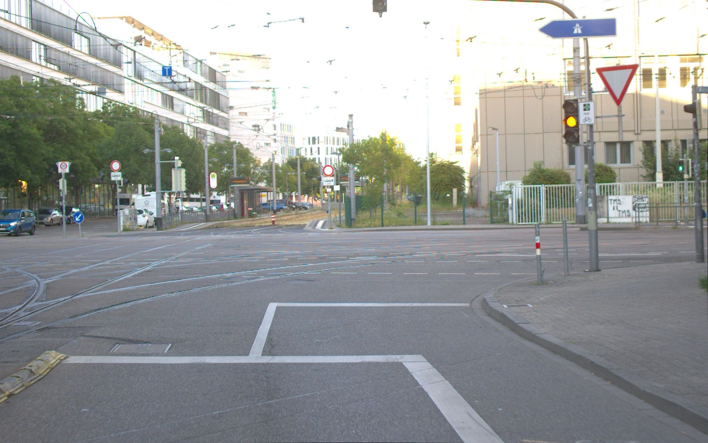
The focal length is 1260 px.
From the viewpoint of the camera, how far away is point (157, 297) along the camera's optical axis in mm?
20027

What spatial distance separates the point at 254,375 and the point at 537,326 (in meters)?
4.66

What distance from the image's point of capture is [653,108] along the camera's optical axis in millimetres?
79099

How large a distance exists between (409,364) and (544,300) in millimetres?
6018

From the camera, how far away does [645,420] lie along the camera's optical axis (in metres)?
9.04

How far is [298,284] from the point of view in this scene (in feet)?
74.5

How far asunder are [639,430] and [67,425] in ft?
13.0

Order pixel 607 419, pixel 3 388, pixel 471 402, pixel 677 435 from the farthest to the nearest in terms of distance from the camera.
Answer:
pixel 3 388
pixel 471 402
pixel 607 419
pixel 677 435

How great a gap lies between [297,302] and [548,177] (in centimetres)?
4943

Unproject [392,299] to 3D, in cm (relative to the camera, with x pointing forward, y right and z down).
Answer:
(1941, 64, 126)

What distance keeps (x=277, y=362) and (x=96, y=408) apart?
112 inches

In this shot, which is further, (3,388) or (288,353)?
(288,353)

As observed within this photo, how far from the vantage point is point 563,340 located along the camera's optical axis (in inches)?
537

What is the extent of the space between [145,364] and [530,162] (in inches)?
2718

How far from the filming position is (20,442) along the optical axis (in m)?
8.20

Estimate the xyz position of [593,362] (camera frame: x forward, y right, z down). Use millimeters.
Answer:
(11538, 2207, 1319)

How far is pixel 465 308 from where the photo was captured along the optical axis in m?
18.1

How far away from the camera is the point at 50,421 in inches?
354

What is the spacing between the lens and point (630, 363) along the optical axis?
11335 mm

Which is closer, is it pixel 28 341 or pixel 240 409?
pixel 240 409

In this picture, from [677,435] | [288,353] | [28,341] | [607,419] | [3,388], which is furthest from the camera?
[28,341]

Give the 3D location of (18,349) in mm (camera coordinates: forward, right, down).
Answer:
(13306, -3512, 1385)
